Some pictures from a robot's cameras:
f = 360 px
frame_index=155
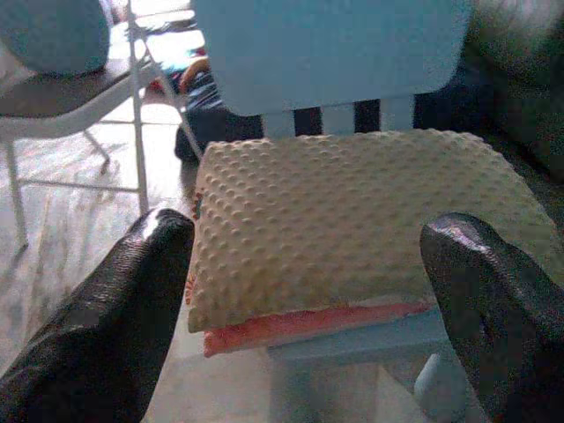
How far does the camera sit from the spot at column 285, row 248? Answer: It's about 383 mm away.
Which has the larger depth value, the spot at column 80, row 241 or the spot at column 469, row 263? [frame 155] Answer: The spot at column 80, row 241, by depth.
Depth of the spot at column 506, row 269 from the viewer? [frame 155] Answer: I'd estimate 69 mm.
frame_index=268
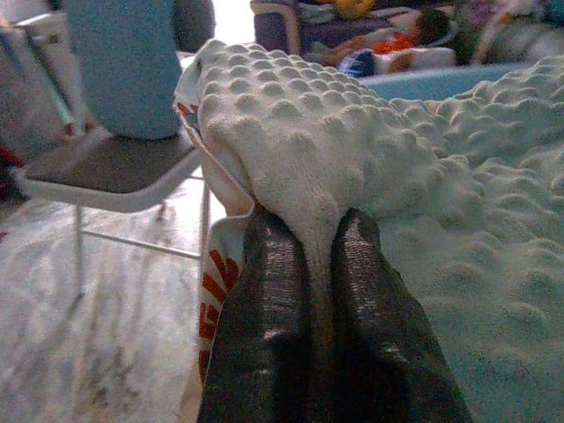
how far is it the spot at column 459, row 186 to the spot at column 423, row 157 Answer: The distance is about 17 mm.
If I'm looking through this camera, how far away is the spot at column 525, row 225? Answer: Depth: 121 mm.
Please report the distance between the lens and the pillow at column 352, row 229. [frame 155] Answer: 393 mm, roughly.
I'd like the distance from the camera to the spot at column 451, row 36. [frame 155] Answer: Looks like 471 mm.
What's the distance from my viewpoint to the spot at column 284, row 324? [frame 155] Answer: It's 376 mm away.
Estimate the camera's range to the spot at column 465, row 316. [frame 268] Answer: 85 mm.
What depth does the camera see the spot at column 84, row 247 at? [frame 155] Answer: I'd say 986 mm.
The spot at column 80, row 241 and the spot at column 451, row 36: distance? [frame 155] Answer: Close to 1004 mm.
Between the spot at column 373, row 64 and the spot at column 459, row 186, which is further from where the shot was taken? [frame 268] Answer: Looks like the spot at column 373, row 64.
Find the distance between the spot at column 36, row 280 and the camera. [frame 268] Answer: Maybe 1096 mm.
